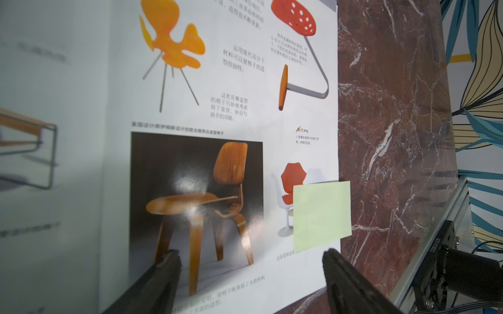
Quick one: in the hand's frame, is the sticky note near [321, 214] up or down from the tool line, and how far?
Down 0.030 m
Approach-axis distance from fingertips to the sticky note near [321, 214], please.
0.059 m
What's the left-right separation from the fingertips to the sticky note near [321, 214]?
Right 0.065 m
